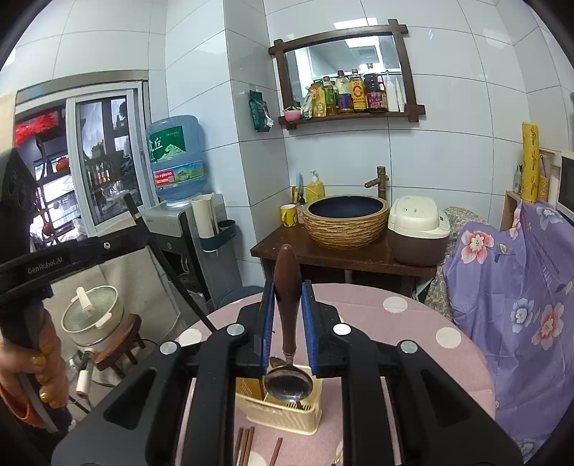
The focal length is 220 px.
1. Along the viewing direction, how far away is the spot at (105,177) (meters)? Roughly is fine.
I'd estimate 0.81m.
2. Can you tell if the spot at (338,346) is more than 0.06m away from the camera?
Yes
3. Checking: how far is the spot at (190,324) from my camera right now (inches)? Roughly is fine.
Roughly 46in.
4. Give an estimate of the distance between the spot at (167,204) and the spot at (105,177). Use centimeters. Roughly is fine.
40cm
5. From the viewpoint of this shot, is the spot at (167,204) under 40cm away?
No
